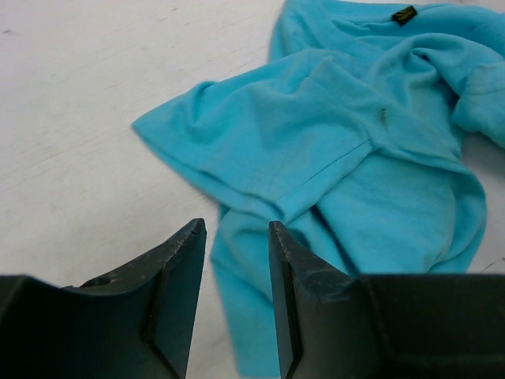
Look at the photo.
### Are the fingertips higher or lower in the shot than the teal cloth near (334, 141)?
lower

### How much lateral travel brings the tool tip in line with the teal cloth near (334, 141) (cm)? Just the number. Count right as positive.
6.0

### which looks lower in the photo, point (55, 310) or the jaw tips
point (55, 310)

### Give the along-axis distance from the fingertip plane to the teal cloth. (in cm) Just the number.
6.7

